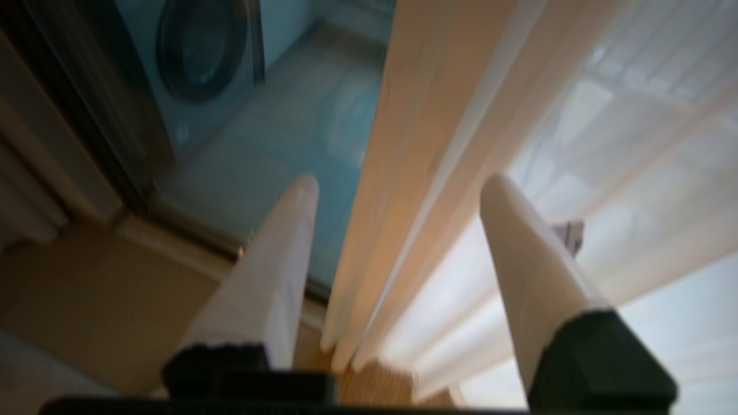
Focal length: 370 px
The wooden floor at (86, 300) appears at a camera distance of 3.9 feet.
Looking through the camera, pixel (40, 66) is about 2.7 feet away.
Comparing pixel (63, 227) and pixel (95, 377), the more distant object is pixel (63, 227).
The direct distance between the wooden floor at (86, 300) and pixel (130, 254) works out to 0.6 feet.
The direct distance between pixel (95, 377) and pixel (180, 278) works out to 1.2 feet.
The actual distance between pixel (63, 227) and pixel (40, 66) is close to 2.3 feet.
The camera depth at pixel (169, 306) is 4.0 feet.
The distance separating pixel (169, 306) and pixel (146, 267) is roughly 0.6 feet.
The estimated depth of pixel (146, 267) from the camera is 4.3 feet.
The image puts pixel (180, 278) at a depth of 4.3 feet.
